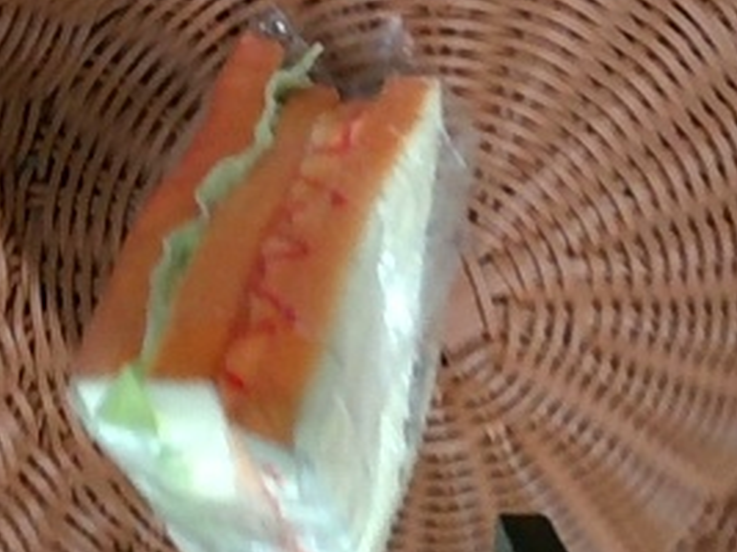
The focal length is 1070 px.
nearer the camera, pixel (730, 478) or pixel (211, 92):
pixel (211, 92)
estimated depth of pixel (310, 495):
18.5 centimeters
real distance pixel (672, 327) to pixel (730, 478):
5.0 centimeters
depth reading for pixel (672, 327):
29.2 centimeters
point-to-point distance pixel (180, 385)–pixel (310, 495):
3.2 centimeters
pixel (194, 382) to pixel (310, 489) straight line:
2.9 centimeters
